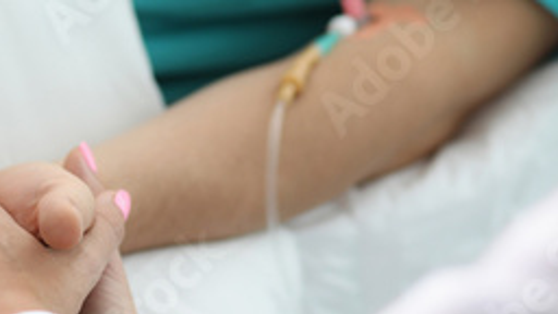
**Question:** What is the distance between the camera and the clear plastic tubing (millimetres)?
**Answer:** 985

